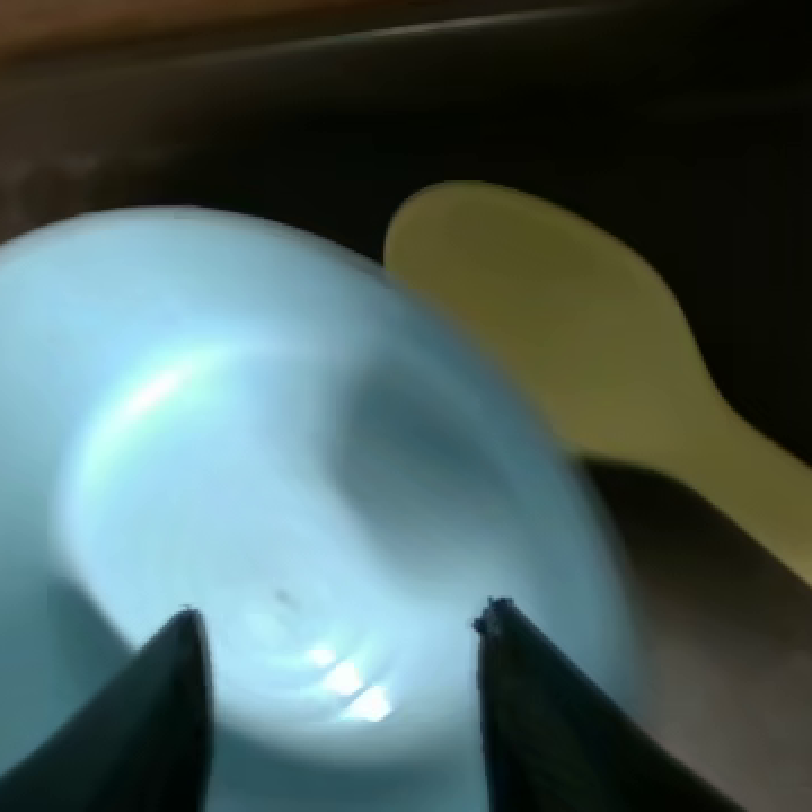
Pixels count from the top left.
Prompt: The gripper should point straight at the bowl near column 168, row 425. How far must it move in each in-plane direction in cm? A rough figure will do.
Response: 3 centimeters left, 1 centimeter up

Prompt: By how much should the gripper move forward to bring its tips level with the bowl in cm? A rough figure will do.
Response: 5 centimeters

